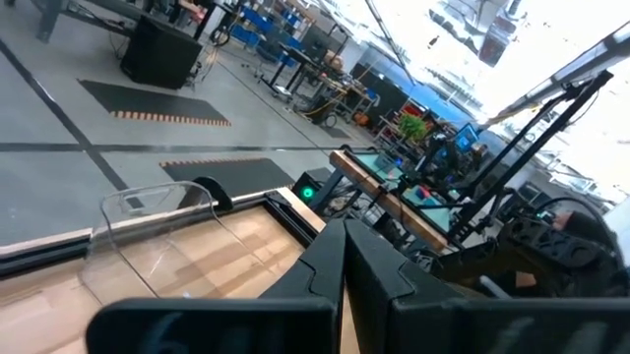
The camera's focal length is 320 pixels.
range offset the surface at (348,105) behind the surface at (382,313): 5.2 m
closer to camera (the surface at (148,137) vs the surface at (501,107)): The surface at (148,137)
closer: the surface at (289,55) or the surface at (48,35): The surface at (48,35)
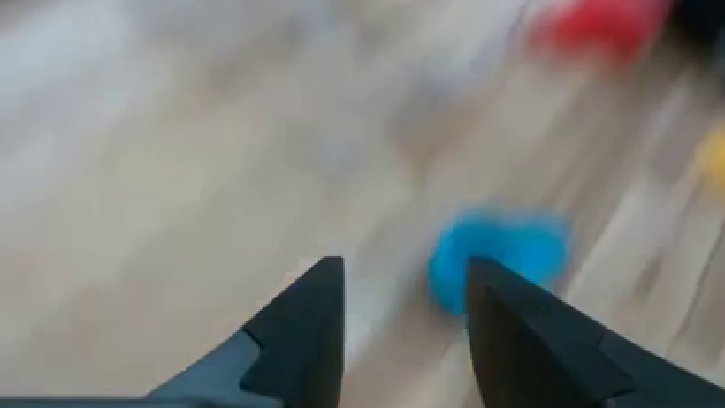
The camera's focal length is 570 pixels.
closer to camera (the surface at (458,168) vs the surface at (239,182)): The surface at (239,182)
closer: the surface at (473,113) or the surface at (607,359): The surface at (607,359)
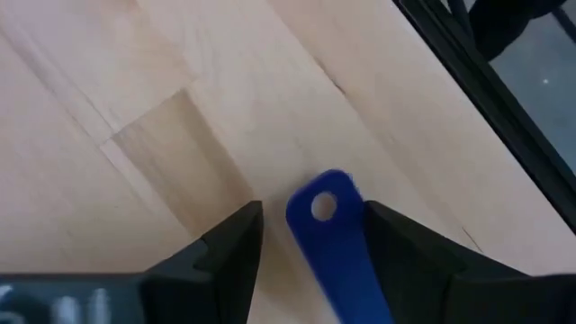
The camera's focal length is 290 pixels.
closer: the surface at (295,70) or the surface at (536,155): The surface at (295,70)
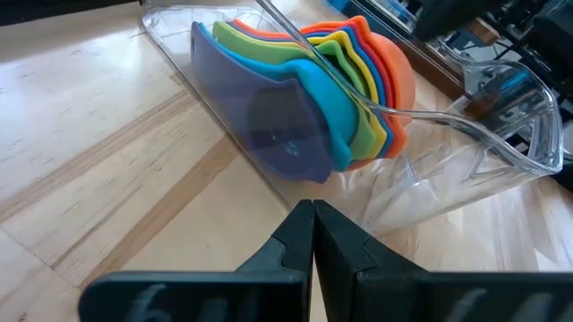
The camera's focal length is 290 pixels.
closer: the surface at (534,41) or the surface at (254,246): The surface at (254,246)
